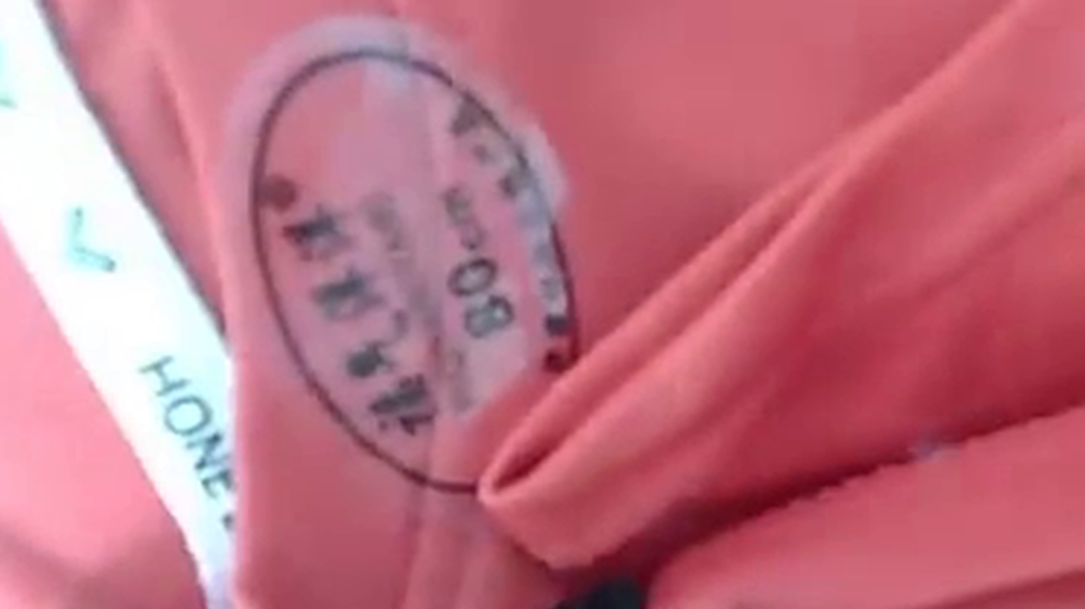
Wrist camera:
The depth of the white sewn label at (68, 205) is 9.2 centimetres.
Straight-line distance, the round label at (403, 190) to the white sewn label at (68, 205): 2.3 centimetres.
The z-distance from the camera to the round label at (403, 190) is 9.5 centimetres.
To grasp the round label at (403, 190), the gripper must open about 2.8 centimetres.
